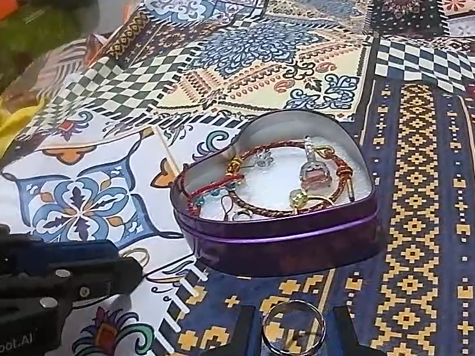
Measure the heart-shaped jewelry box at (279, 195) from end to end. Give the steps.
Actual span ≈ 9.2 cm
Edges: (176, 220), (370, 173)
Span in pixels = sqrt((370 - 176)^2 + (220 - 173)^2) = 200 px
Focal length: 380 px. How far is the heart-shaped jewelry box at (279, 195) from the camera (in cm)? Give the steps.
Distance from the camera = focal length * actual span / span in pixels = 380 * 9.2 / 200 = 17.5 cm
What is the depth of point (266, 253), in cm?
16.6
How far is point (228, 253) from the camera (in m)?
0.17
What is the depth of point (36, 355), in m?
0.10
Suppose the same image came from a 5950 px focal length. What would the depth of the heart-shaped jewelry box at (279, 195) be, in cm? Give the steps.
Distance from the camera = focal length * actual span / span in pixels = 5950 * 9.2 / 200 = 273.7 cm
